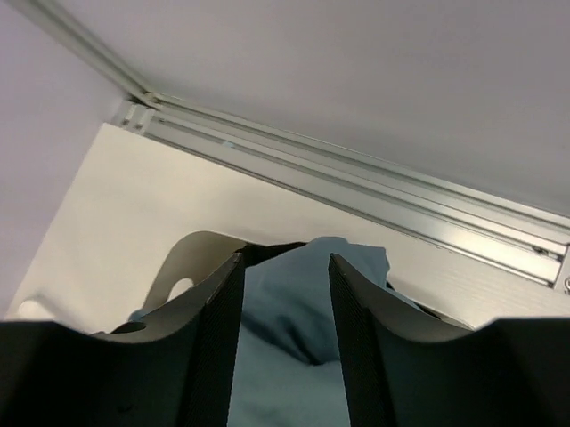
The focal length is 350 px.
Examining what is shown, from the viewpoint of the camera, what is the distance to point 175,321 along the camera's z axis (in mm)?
80

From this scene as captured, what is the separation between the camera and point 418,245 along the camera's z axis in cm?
37.4

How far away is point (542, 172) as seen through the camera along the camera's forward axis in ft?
0.966

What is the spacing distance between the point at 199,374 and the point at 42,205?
0.565 meters

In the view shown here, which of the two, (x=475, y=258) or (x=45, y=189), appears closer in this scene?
(x=475, y=258)

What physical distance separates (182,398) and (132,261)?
454mm

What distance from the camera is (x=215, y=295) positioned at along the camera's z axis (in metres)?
0.099

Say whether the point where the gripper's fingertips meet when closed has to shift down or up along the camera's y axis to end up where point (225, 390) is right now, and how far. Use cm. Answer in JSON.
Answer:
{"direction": "down", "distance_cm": 3.6}

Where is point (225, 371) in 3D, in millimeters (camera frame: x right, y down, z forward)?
(-20, 49, 111)

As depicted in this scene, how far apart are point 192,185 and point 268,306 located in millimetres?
301

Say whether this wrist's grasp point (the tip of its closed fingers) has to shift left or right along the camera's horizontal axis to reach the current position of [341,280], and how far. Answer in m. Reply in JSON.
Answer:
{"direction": "right", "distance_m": 0.020}

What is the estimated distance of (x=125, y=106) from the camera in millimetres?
571

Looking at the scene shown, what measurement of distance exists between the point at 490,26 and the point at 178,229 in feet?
1.308

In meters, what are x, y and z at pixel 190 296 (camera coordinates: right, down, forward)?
(-0.028, 0.023, 0.099)

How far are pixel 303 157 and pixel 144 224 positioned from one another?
0.783 ft

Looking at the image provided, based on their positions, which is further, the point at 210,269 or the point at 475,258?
the point at 475,258

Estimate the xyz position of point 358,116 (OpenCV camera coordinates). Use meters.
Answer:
(0.069, -0.100, 0.346)

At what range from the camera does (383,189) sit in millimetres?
416

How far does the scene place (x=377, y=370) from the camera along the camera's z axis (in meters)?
0.073

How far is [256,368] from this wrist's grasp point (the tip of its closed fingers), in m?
0.094

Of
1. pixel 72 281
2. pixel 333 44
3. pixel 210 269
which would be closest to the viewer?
pixel 333 44

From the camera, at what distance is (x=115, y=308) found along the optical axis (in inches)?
18.46

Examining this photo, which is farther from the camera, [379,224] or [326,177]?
[326,177]

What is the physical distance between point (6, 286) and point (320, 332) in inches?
21.08

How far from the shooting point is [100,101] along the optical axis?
0.543 metres

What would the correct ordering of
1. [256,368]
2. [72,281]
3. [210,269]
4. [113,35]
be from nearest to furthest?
1. [256,368]
2. [210,269]
3. [113,35]
4. [72,281]

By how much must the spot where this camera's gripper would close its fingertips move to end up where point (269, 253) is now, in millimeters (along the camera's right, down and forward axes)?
(-13, 8, 119)
